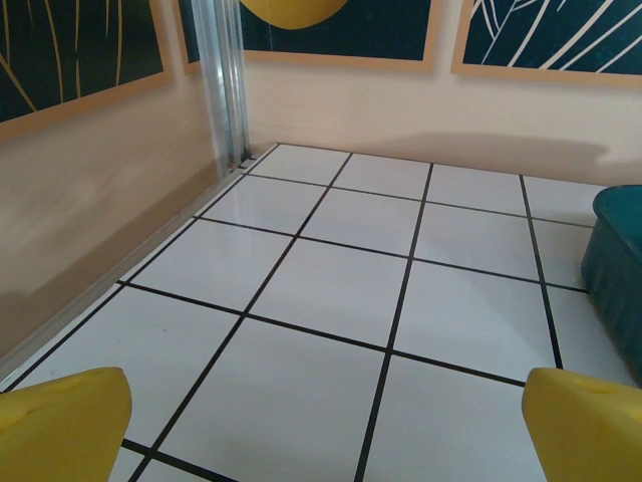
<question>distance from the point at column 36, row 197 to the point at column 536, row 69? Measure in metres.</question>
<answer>~0.471 meters.</answer>
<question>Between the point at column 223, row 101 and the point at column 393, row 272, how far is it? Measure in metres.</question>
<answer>~0.329 meters.</answer>
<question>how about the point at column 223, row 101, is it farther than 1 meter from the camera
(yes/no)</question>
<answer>No.</answer>
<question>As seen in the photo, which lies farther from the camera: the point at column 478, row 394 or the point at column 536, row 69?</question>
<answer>The point at column 536, row 69.</answer>
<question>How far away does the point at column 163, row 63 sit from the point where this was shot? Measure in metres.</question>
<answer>~0.408 meters.</answer>
